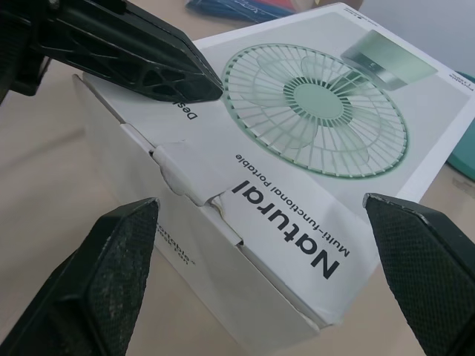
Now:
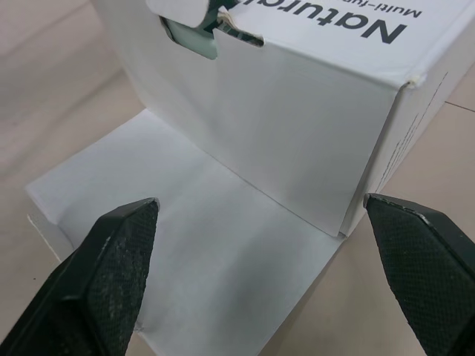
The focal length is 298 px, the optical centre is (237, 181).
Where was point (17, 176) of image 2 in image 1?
out of view
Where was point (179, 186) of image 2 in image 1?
hidden
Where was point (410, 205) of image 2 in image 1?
on the gripper
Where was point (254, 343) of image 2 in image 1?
out of view
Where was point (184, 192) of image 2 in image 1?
hidden
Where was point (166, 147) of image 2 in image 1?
hidden
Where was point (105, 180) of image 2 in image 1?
[45, 240]
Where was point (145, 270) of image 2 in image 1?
on the gripper
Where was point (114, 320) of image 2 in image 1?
on the gripper
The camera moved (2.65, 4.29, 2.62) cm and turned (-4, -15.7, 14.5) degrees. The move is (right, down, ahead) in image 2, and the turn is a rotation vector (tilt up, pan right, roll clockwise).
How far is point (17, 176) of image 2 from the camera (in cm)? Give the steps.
In image 1: out of view, so can't triangulate
Estimated depth ≈ 18.7 cm
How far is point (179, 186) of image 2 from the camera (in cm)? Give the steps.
In image 1: hidden, so can't triangulate
Estimated depth ≈ 16.3 cm
